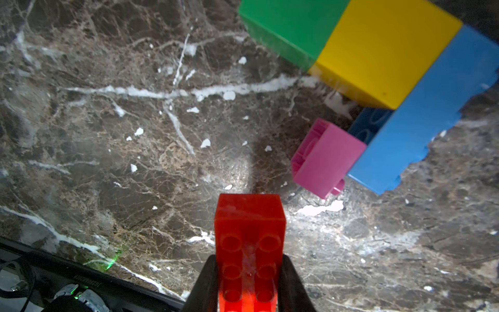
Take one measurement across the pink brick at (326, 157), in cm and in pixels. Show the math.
Actual span ≈ 3.2 cm
Opposite edges: (307, 189), (343, 130)
Span in pixels = √((343 − 307)² + (189 − 130)²) = 69 px
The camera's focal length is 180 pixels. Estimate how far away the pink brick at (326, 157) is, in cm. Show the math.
Depth = focal length × actual span / span in pixels = 180 × 3.2 / 69 = 8.3 cm
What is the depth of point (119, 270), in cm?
18.9
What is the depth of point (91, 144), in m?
0.147
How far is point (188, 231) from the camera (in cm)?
15.4
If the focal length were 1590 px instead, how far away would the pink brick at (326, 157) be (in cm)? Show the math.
Depth = focal length × actual span / span in pixels = 1590 × 3.2 / 69 = 73.7 cm
